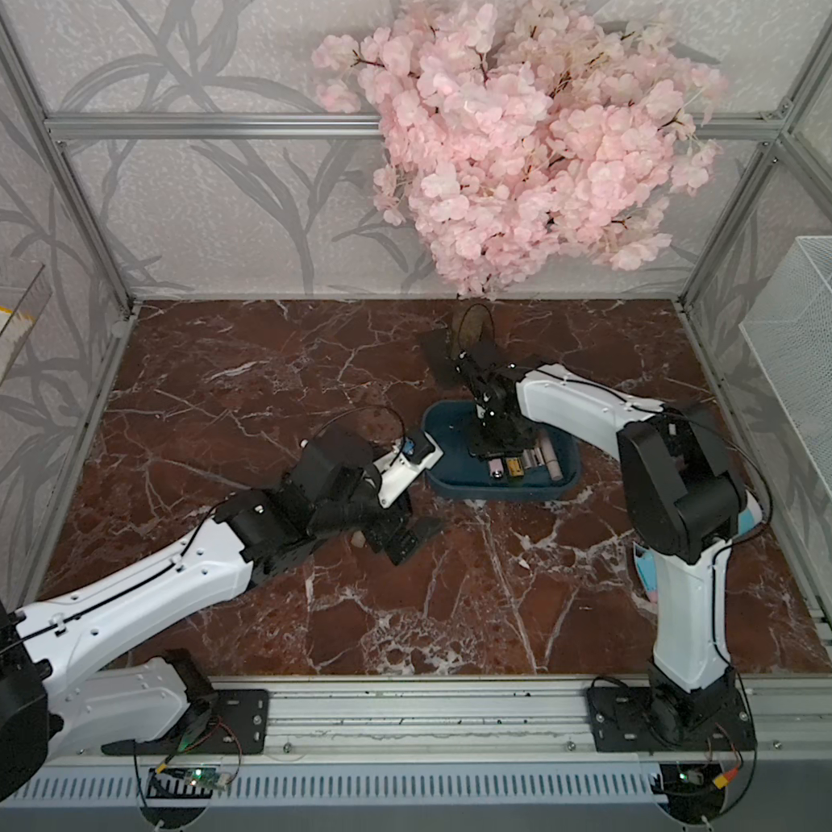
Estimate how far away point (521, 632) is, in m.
0.824
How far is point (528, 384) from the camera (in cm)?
70.7
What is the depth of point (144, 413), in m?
1.060
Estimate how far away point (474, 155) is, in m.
0.724
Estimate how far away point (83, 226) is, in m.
1.084
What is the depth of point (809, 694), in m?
0.786
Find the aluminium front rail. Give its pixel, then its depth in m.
(827, 719), 0.768 m
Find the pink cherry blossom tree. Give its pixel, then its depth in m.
(531, 130), 0.618 m
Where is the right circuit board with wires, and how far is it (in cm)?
(695, 792), 72.1 cm
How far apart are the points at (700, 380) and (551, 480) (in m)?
0.385
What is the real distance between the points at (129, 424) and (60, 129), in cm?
49.9
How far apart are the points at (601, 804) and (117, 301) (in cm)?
116.3
